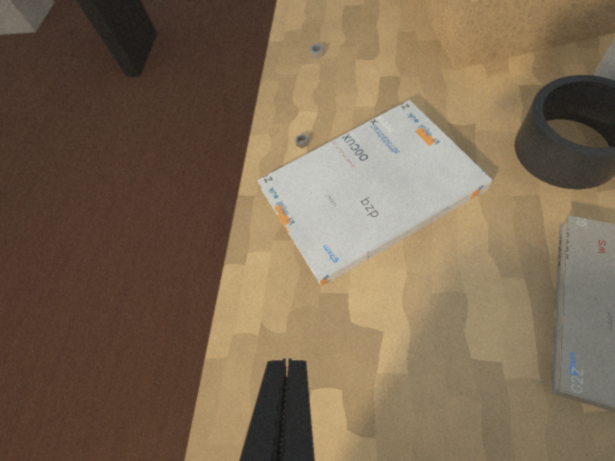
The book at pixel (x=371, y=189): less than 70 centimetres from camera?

yes

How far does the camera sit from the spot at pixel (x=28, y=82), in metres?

1.920 metres

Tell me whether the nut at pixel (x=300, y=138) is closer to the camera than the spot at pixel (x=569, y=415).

no

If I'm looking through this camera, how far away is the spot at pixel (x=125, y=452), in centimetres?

107.5 centimetres

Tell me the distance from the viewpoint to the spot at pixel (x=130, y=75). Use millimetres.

1818 millimetres

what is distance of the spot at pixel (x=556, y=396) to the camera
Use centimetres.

28.1 centimetres

